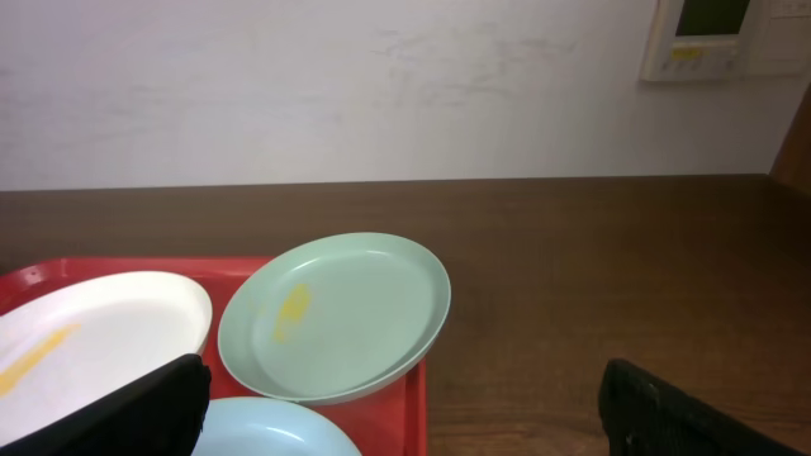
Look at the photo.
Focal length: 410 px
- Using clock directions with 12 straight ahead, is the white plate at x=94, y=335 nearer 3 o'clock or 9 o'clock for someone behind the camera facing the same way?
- 9 o'clock
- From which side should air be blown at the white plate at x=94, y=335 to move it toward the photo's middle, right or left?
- left
